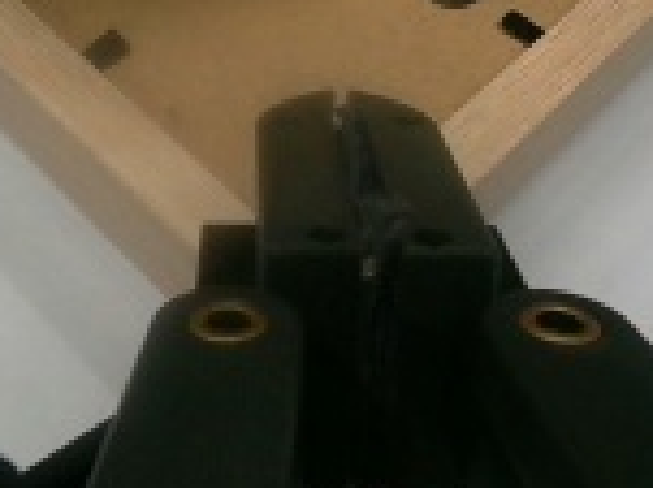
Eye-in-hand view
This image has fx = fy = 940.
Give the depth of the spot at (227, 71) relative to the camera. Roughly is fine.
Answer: Roughly 13cm from the viewpoint.
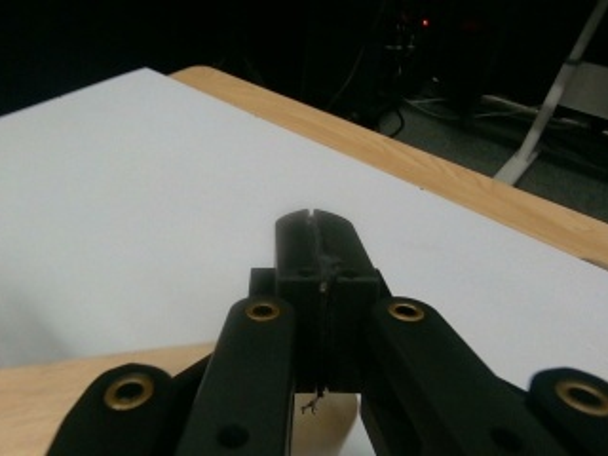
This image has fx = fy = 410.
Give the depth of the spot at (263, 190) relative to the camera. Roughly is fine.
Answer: Roughly 36cm from the viewpoint.
